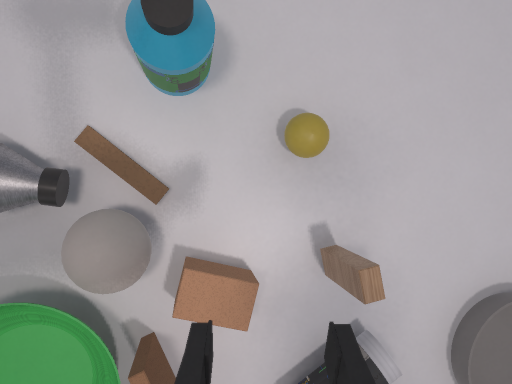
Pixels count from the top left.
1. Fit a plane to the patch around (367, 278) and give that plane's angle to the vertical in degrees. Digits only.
90
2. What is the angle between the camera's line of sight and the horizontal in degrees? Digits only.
81
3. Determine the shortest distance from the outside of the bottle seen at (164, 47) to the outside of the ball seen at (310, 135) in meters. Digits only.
0.08
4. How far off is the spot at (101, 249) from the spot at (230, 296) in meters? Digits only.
0.10
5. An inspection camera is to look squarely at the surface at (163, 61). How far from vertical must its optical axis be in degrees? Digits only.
56
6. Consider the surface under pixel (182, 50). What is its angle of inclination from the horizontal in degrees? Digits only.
55
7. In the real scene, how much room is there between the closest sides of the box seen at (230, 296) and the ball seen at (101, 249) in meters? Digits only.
0.03
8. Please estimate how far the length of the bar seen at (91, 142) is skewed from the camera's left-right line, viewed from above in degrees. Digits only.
39
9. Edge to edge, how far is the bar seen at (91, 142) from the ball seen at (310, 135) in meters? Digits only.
0.11
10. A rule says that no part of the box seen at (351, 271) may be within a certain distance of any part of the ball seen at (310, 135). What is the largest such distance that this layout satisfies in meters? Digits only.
0.09
